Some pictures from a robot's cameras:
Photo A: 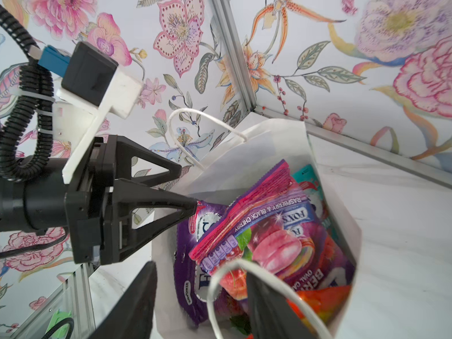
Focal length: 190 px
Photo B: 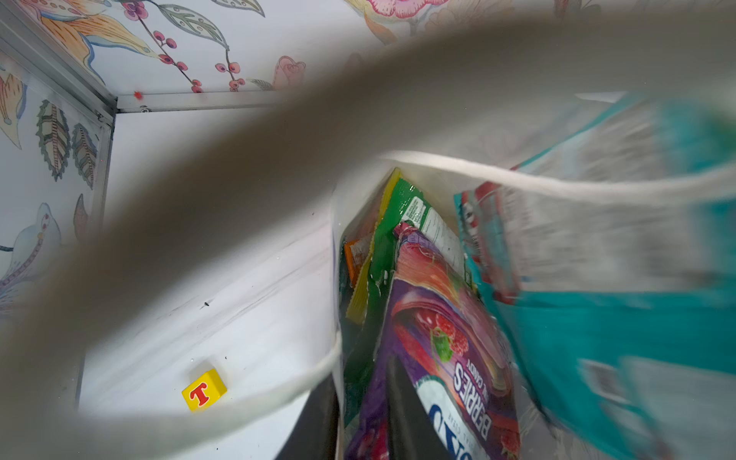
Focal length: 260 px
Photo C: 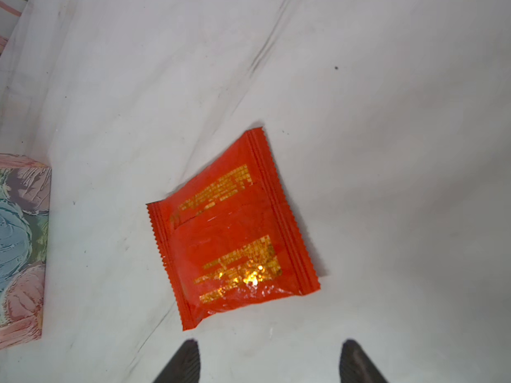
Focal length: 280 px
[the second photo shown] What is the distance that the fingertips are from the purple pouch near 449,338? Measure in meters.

0.069 m

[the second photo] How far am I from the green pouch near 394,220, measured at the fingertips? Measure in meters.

0.130 m

